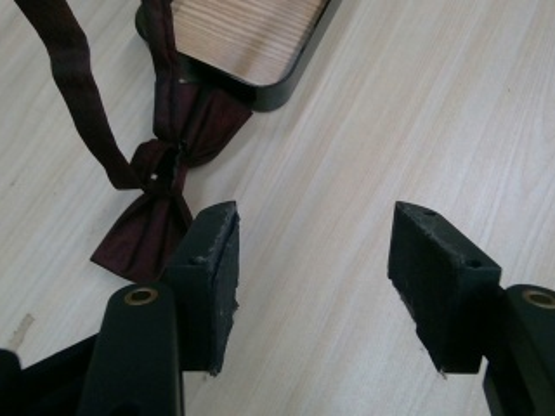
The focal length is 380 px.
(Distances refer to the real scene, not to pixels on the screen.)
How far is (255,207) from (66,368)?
161 millimetres

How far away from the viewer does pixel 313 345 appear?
203mm

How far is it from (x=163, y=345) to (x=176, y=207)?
156 millimetres

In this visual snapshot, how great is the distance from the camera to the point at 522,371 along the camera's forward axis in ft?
0.19

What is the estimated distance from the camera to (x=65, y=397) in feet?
0.20

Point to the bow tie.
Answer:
[162, 188]

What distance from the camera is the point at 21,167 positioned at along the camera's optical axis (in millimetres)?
225

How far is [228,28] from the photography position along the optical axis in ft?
0.79

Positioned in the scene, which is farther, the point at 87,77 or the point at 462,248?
the point at 87,77

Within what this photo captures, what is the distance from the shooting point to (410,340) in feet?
0.67

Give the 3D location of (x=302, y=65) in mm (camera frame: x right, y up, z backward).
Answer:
(15, 86, -225)

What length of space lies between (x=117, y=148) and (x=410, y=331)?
0.17 meters

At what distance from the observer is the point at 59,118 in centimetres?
23.3

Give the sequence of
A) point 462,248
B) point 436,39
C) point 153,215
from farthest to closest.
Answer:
point 436,39
point 153,215
point 462,248

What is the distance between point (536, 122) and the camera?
0.774ft

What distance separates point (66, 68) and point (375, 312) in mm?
182

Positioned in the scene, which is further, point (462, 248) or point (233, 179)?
point (233, 179)

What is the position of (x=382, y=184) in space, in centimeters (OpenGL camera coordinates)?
(6.3, 1.4, -22.5)
